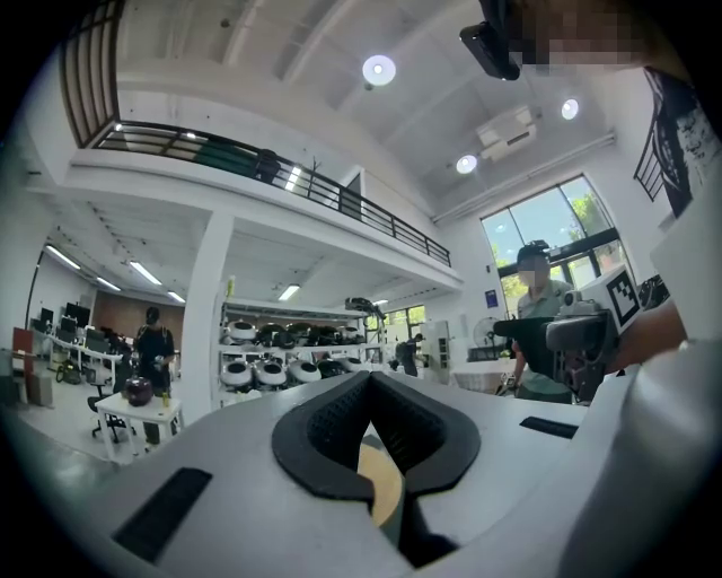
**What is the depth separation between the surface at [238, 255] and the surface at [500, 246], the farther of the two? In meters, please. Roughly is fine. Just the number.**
1.6

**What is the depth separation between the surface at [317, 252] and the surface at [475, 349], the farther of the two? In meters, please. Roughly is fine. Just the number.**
1.2

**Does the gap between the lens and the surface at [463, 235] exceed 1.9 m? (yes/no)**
Yes

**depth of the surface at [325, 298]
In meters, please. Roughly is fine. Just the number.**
4.8

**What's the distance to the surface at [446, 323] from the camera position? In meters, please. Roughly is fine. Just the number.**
4.4

